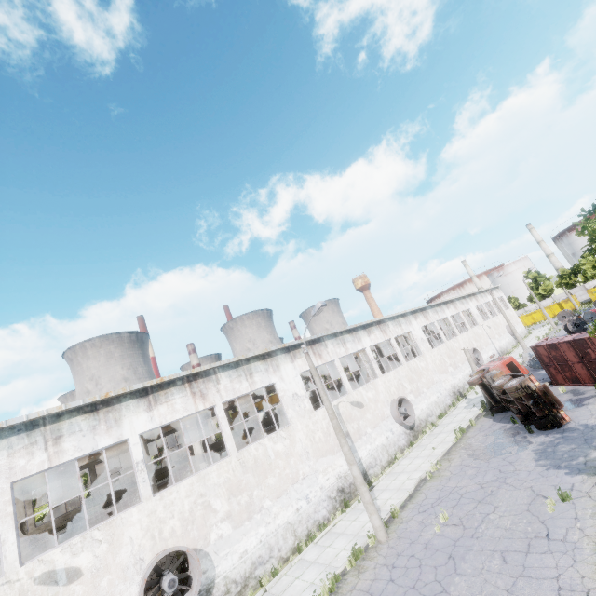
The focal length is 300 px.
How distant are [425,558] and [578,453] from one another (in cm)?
830

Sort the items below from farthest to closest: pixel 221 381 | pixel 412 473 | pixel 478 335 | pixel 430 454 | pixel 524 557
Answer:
pixel 478 335
pixel 430 454
pixel 412 473
pixel 221 381
pixel 524 557

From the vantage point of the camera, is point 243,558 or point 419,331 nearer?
point 243,558

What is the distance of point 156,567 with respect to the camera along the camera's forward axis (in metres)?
11.7

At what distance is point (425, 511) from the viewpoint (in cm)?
1348

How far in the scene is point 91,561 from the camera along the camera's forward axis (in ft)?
34.9

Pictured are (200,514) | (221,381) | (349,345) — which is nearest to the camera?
(200,514)

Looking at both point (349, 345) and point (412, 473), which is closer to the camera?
point (412, 473)

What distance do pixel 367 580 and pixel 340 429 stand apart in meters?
5.17

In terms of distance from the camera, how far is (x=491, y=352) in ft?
131

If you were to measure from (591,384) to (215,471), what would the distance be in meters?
23.7

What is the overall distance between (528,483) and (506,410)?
10.8 metres

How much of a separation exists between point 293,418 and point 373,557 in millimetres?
7589

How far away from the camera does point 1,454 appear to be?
10562 mm

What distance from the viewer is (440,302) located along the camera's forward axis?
121 feet

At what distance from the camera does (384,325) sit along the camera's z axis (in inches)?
1110

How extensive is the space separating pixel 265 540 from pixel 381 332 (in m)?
18.1

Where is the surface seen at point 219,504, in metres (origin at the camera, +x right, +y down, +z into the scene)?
(-3.62, 9.50, 13.72)

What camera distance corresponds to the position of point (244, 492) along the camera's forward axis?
47.8 feet

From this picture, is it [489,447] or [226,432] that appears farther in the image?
[489,447]

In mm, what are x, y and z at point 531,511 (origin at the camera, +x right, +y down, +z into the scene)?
(8391, 7687, 10719)

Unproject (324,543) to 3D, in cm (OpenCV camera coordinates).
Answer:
(129, 1189, 1444)

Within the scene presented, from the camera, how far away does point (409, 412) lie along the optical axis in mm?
24047
